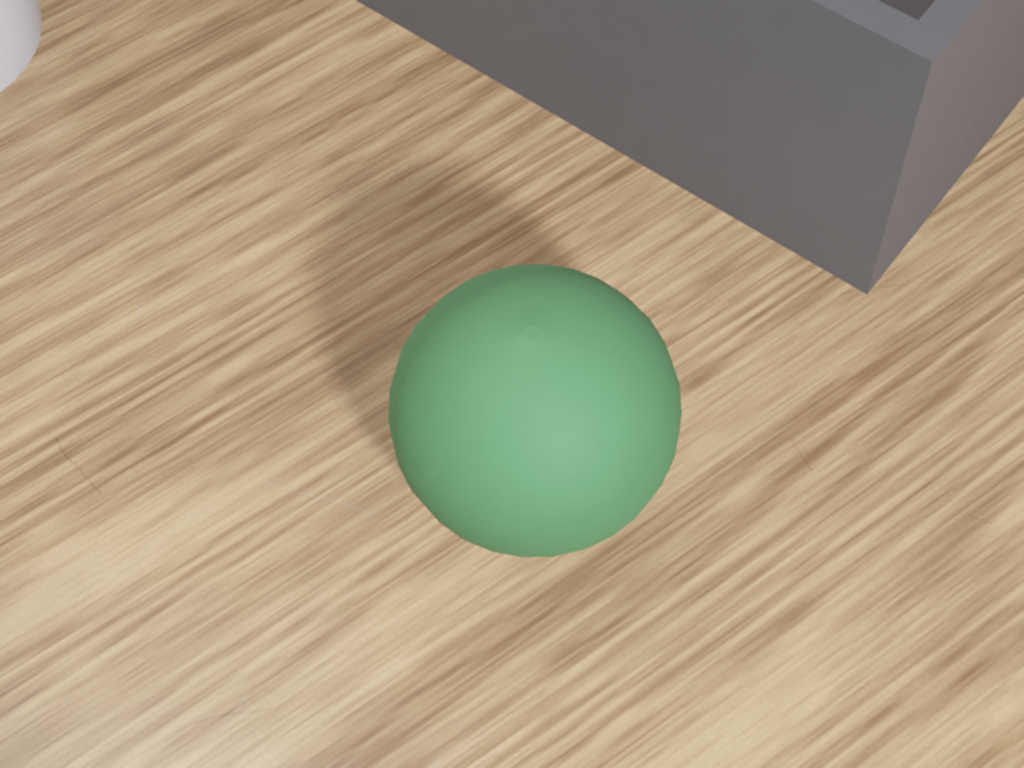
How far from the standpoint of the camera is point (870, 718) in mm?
310

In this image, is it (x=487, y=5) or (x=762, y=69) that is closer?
(x=762, y=69)

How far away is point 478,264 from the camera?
36.7 cm

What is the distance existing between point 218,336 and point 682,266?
0.344 ft

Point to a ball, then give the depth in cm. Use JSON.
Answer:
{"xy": [535, 410], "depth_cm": 28.6}

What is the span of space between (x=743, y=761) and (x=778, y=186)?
0.405 feet

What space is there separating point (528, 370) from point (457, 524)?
0.115 feet

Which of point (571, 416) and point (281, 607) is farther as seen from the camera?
point (281, 607)

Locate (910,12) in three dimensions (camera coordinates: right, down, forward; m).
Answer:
(0.098, -0.091, 0.397)

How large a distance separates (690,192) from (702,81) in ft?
0.126

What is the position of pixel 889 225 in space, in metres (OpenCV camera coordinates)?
(0.079, -0.033, 0.340)

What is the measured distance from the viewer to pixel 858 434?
34.2 cm

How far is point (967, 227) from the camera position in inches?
14.48

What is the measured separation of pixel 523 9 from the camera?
1.198 ft

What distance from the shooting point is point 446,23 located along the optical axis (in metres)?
0.390

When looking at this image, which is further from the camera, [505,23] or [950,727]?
[505,23]

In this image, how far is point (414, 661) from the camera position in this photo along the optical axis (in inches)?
12.57

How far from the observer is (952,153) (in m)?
0.353
